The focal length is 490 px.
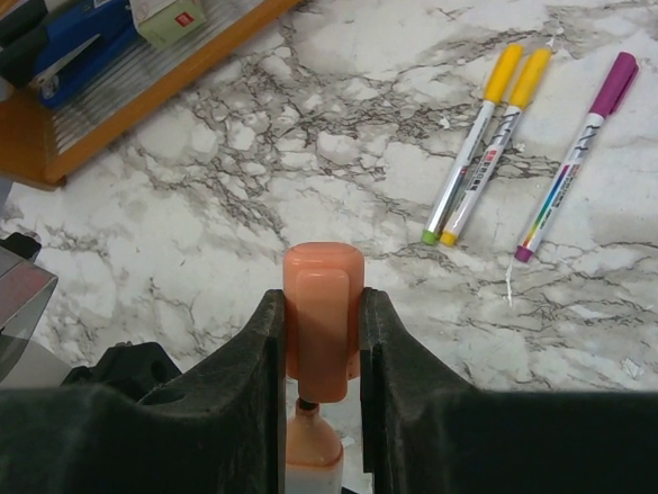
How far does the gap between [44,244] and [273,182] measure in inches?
10.73

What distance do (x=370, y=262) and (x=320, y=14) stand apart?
0.719 feet

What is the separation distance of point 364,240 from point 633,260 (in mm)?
168

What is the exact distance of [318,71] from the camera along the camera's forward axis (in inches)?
15.53

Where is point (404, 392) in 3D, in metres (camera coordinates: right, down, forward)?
(0.011, 0.022, 0.073)

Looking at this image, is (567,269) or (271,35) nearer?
(567,269)

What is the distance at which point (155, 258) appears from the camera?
1.419 ft

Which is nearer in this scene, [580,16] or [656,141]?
[656,141]

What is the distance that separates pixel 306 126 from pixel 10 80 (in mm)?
314

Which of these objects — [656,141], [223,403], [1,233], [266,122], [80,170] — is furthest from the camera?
[1,233]

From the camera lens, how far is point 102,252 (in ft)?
1.524

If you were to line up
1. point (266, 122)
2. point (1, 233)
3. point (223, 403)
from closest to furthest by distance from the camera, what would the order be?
point (223, 403)
point (266, 122)
point (1, 233)

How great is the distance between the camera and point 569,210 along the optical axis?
290 mm

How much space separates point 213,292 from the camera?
1.305 ft

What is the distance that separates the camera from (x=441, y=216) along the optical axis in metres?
0.317

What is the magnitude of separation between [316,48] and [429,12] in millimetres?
95

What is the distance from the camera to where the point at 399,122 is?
1.158 ft

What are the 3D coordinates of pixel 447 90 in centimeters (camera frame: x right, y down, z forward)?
(8.4, -11.1, 34.1)

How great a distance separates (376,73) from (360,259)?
273mm

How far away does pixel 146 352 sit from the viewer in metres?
0.173

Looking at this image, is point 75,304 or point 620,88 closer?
point 620,88

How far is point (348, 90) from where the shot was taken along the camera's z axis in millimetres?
378

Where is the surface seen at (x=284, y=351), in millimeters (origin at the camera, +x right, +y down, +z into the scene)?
(-11, 26, 121)
